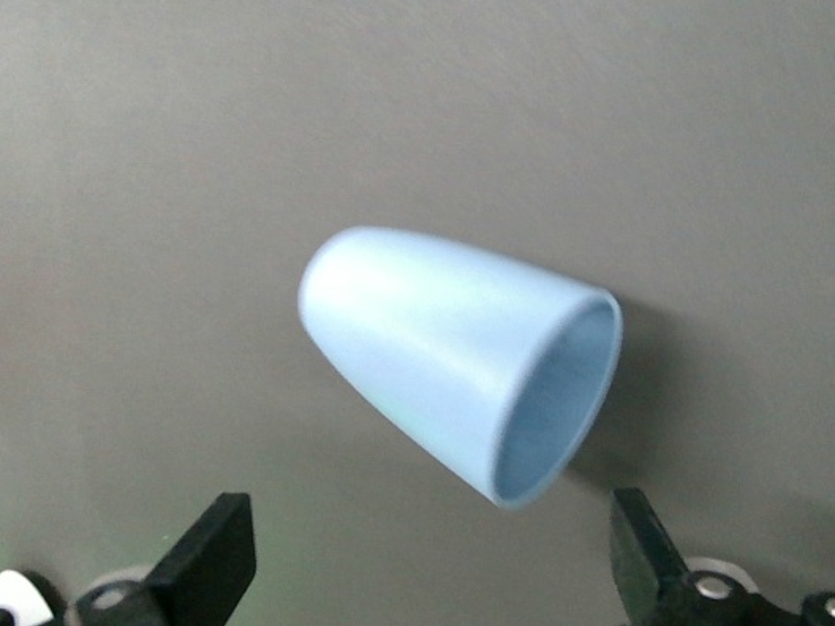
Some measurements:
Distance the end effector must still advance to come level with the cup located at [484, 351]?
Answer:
approx. 1.1 inches
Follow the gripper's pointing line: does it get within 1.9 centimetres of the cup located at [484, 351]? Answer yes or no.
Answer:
no
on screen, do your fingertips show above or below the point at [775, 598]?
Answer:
above
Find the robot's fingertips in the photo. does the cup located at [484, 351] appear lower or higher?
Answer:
higher
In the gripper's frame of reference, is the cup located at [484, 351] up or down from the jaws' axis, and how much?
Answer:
1.7 inches up
